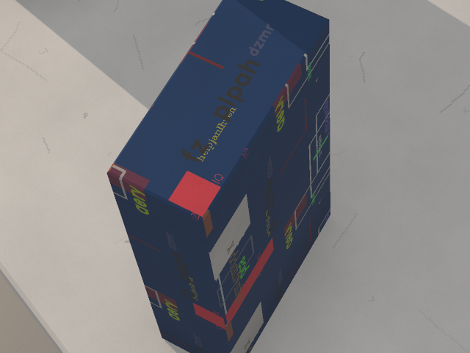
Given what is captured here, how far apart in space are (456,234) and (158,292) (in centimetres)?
15.2

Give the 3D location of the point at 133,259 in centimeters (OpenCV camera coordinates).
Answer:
(-4.7, 3.8, 62.0)

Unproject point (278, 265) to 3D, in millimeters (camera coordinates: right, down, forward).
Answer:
(19, 38, 572)

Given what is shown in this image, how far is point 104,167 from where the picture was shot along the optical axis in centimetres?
64.2

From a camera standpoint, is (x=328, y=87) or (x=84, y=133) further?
(x=84, y=133)

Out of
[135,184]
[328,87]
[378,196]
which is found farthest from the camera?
[378,196]

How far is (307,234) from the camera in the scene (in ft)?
1.955

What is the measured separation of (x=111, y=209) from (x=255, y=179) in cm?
16.7

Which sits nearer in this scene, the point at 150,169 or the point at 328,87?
the point at 150,169

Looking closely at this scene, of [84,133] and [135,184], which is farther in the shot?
[84,133]

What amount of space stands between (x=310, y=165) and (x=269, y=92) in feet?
0.287

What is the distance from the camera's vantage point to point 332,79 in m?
0.656

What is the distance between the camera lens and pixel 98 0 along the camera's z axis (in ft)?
2.250

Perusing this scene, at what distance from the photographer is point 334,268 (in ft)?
2.006

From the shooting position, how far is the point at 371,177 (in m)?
0.631

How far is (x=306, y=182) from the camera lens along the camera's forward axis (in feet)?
1.810

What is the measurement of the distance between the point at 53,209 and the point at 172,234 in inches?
6.84

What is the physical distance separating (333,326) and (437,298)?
48mm

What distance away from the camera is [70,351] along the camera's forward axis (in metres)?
0.602

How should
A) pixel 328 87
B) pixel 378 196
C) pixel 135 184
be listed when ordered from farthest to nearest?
pixel 378 196
pixel 328 87
pixel 135 184

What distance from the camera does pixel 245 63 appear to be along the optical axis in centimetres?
46.9

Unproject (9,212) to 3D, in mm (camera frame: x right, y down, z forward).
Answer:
(-106, 17, 635)

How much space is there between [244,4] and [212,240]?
0.282ft
